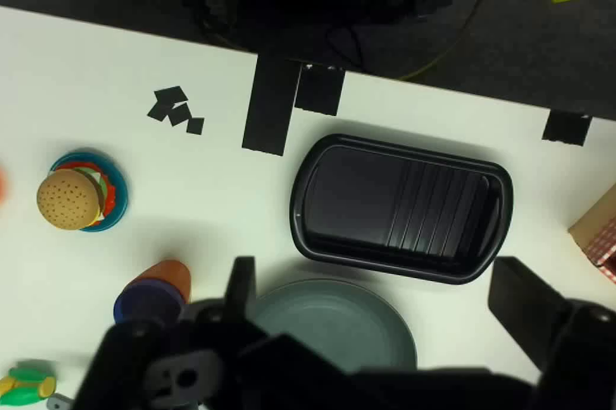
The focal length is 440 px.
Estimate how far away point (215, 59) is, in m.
0.485
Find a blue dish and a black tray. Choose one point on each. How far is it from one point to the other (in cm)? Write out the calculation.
Blue dish: at (79, 156), depth ≈ 51.0 cm
Black tray: at (402, 208), depth ≈ 53.2 cm
Offset in the image plane ≈ 38.7 cm
Depth offset = 53.2 - 51.0 = 2.2 cm
Straight-line distance = √(offset in the image plane² + depth offset²) = √(38.7² + 2.2²) = 38.8 cm
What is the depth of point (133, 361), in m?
0.097
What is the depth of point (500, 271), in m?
0.149
